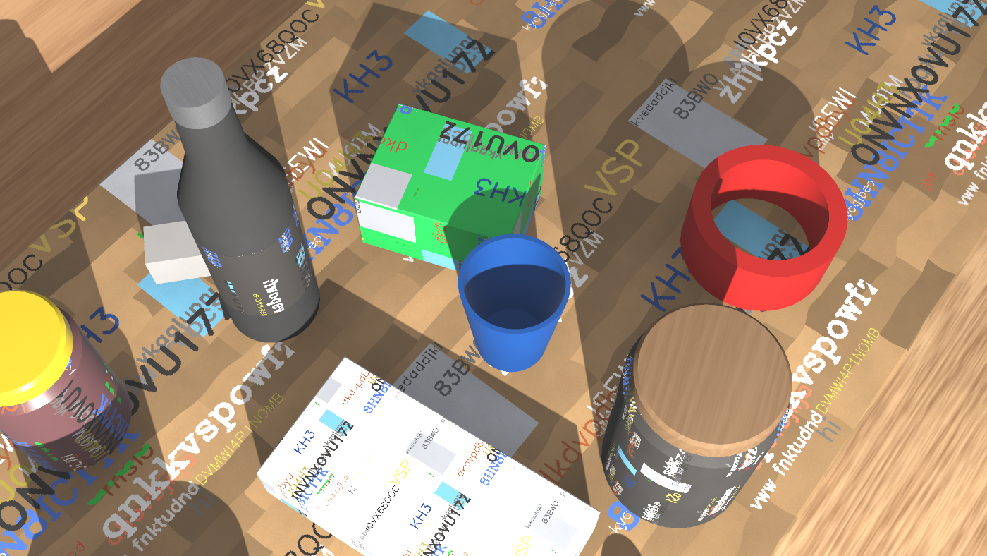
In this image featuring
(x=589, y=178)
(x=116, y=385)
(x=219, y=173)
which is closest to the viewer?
(x=219, y=173)

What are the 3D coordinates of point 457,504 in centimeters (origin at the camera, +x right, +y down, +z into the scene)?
(-2.0, 12.9, 61.7)

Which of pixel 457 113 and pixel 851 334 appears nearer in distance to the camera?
pixel 851 334

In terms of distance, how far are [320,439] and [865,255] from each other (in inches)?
15.17

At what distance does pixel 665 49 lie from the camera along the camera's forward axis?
82.3cm

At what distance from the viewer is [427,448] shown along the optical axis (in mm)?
633

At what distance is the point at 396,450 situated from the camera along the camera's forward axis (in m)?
0.632

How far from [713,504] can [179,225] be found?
38.1 cm

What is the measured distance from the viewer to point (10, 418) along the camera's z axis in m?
0.579

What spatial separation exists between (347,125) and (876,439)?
90.2cm

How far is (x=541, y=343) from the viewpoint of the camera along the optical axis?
0.660 metres

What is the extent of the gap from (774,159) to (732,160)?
0.028 meters

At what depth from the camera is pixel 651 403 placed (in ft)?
1.773

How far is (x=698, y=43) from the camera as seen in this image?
82.6 cm

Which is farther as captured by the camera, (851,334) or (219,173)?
(851,334)

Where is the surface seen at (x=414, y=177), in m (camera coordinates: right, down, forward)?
(-0.050, -0.064, 0.697)

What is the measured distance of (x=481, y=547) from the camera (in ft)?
1.989
